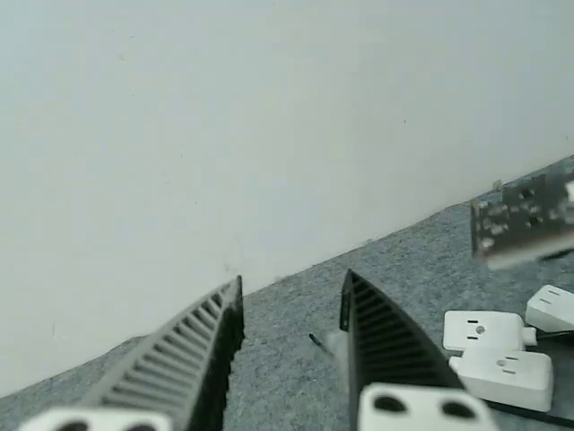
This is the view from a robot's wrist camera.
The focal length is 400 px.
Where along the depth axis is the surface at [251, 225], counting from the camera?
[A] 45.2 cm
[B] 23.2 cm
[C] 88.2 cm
A
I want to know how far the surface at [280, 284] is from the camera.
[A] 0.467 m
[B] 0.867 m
A
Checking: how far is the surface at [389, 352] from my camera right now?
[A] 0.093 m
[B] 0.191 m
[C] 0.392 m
A
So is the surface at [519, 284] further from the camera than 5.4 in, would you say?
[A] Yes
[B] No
A
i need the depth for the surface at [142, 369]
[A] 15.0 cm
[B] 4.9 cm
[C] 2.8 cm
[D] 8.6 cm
D
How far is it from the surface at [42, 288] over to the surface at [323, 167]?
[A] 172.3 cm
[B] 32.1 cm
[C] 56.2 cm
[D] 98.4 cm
B
